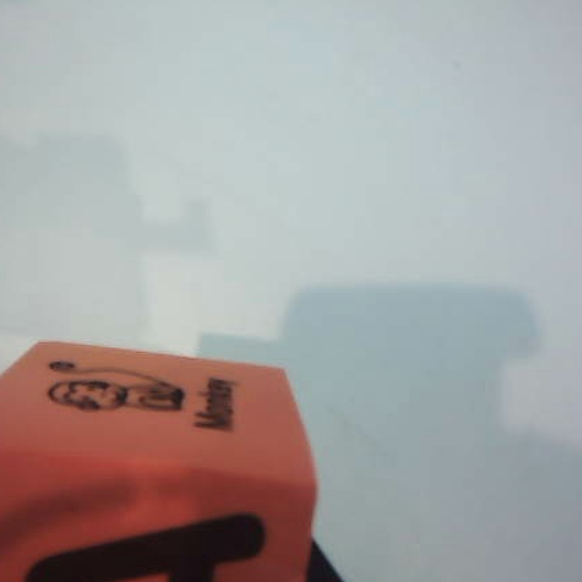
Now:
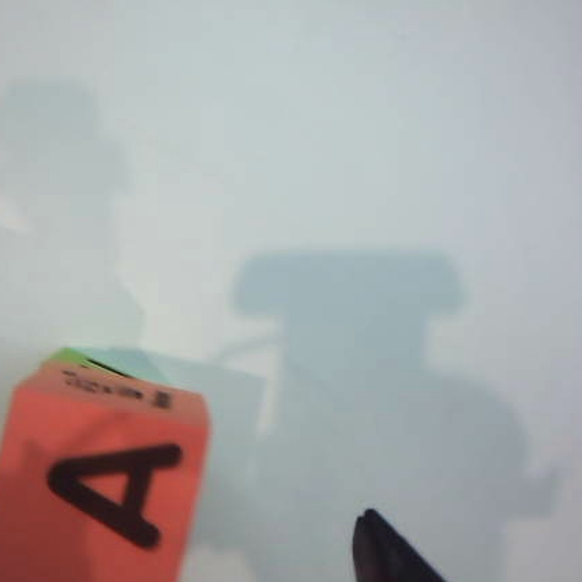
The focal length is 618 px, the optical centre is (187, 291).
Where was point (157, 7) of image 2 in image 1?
[188, 25]
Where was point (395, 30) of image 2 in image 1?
[453, 41]
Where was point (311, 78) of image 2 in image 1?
[357, 95]
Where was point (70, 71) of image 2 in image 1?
[95, 95]
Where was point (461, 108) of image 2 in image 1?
[531, 125]
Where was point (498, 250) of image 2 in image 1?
[579, 285]
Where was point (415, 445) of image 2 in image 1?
[483, 510]
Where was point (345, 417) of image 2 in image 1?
[401, 476]
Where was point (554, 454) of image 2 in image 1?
out of view
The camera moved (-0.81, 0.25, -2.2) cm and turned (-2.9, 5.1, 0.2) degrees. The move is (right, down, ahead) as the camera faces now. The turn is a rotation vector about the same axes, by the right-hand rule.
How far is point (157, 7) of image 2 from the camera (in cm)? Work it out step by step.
In image 1: (188, 25)
Lens distortion: small
Corrected for the turn = (188, 25) rotated by (2.9, -5.1, -0.2) degrees = (131, -14)
Parallax in x = 131 - 157 = -26 px
Pixels from centre = 131 - 187 = -56 px
Depth = (focal length * move right - pixels from centre * move ahead) / parallax = (618 * (-0.81) - (-56) * (-2.2)) / (-26) = (-500.58 - 123.2) / (-26) = -623.78 / (-26) = 24.0 cm
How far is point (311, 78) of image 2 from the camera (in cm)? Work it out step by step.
In image 1: (357, 95)
Lens distortion: small
Corrected for the turn = (357, 95) rotated by (2.9, -5.1, -0.2) degrees = (301, 64)
Parallax in y = 64 - 78 = -14 px
Pixels from centre = 64 - 291 = -227 px
Depth = (focal length * move down - pixels from centre * move ahead) / parallax = (618 * 0.25 - (-227) * (-2.2)) / (-14) = (154.5 - 499.4) / (-14) = -344.9 / (-14) = 24.6 cm
